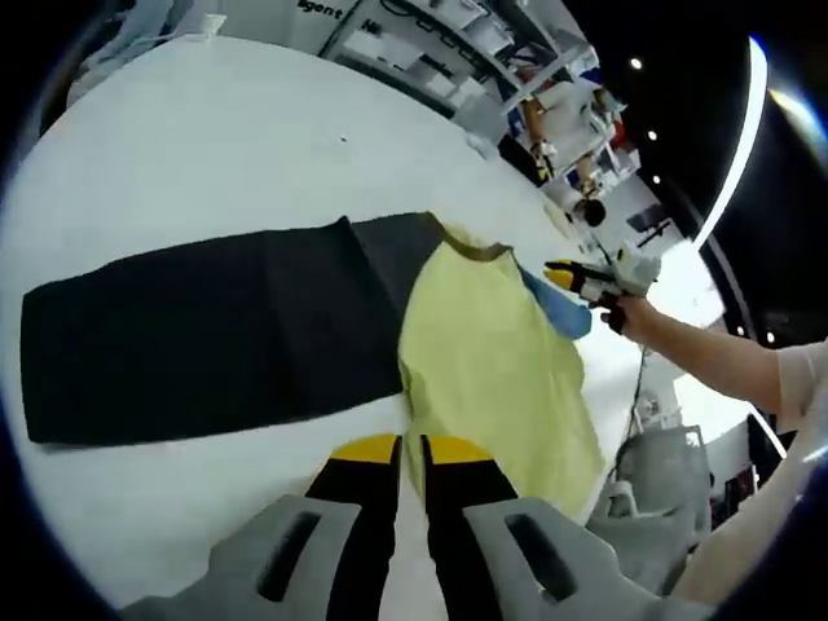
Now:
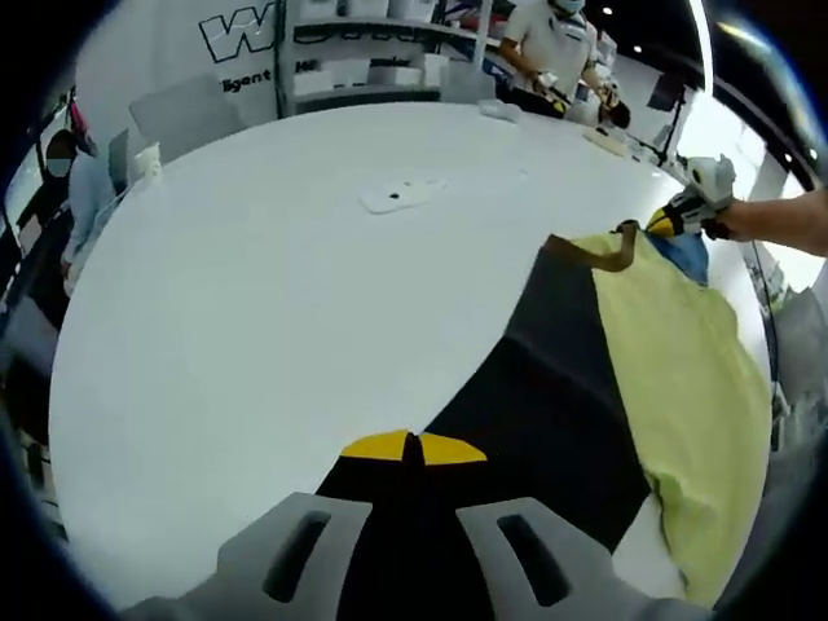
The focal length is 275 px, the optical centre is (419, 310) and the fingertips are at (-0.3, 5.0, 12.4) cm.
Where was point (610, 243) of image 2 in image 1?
[472, 240]
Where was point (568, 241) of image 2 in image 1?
[438, 221]
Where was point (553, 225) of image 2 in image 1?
[439, 212]
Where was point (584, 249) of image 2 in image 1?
[445, 229]
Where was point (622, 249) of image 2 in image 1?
[483, 250]
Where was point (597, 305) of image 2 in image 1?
[429, 257]
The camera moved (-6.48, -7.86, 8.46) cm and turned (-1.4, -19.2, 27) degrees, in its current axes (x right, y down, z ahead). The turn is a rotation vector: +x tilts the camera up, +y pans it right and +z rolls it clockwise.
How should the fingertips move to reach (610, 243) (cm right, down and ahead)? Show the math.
Same point in image 1: (472, 240)
Lens distortion: too large to triangulate
Depth ~ 22.2 cm
Right of the camera ~ 19.1 cm
Down from the camera ~ -6.6 cm
Offset = (right, down, depth) - fingertips = (19.1, -6.6, 22.2) - (-0.3, 5.0, 12.4) = (19.4, -11.6, 9.8) cm
Would the fingertips close on that exact spot? no
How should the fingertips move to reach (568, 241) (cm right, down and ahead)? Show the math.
Same point in image 1: (438, 221)
Lens distortion: too large to triangulate
Depth ~ 23.0 cm
Right of the camera ~ 14.3 cm
Down from the camera ~ -6.6 cm
Offset = (right, down, depth) - fingertips = (14.3, -6.6, 23.0) - (-0.3, 5.0, 12.4) = (14.6, -11.6, 10.6) cm
Would the fingertips close on that exact spot? no
